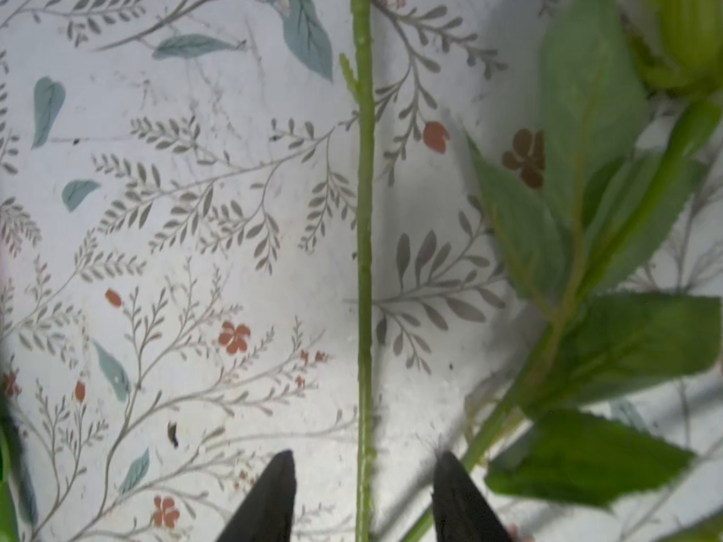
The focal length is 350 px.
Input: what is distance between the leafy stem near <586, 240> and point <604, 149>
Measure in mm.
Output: 24mm
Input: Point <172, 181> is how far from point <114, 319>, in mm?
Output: 68mm
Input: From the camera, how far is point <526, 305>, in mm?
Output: 115mm
